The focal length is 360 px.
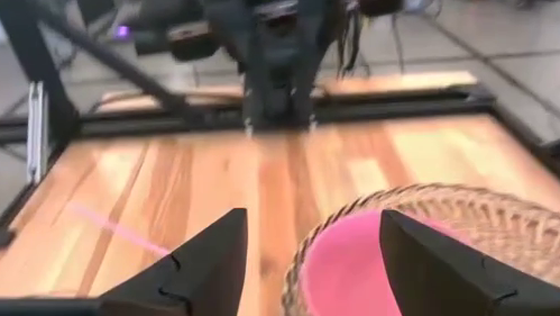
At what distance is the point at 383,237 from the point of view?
0.104 m

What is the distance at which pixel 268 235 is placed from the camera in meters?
0.438

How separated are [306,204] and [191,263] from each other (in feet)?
1.364

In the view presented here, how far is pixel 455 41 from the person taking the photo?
3350 millimetres

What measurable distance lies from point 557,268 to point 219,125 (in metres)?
0.510

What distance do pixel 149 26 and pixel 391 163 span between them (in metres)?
0.395

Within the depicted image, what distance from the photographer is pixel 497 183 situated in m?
0.488

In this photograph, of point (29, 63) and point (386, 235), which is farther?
point (29, 63)

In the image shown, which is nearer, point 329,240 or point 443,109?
point 329,240

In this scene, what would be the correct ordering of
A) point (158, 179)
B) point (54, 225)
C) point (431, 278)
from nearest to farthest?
1. point (431, 278)
2. point (54, 225)
3. point (158, 179)

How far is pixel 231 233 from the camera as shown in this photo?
8.6 cm

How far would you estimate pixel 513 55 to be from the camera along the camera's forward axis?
299.9 cm

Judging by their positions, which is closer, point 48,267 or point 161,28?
point 161,28

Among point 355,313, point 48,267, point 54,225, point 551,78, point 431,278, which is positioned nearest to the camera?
point 431,278

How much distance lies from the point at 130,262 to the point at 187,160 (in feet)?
0.674

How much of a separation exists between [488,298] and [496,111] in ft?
2.207

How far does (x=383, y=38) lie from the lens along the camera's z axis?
352.0 cm

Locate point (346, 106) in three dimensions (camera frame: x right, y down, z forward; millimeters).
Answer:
(122, -95, 672)

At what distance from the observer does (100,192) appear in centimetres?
53.0

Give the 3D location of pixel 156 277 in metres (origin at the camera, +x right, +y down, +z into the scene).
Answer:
(-0.022, 0.021, 0.065)

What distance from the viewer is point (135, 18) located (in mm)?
265

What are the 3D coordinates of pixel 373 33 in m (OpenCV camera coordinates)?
(0.940, -1.255, 3.673)

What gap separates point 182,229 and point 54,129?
337mm
